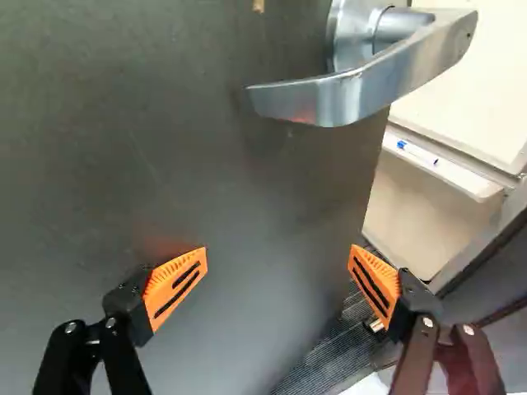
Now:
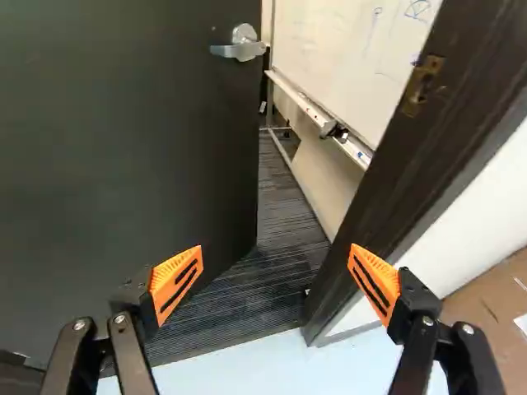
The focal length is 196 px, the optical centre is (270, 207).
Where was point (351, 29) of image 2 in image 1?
out of view
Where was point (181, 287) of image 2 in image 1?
on the gripper
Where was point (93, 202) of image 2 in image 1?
hidden
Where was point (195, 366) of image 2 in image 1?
out of view
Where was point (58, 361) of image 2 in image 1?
on the gripper
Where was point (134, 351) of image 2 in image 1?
on the gripper
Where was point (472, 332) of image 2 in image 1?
on the gripper
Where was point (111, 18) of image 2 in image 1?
out of view
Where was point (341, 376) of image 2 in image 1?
out of view
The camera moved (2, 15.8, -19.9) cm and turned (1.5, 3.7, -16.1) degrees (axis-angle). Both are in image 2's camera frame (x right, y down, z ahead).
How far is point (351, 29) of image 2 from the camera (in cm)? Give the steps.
In image 1: out of view, so can't triangulate
Depth by eye ~ 80.0 cm
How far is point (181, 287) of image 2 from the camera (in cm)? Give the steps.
In image 1: it moves with the camera, so can't triangulate
Depth by eye ~ 15.4 cm
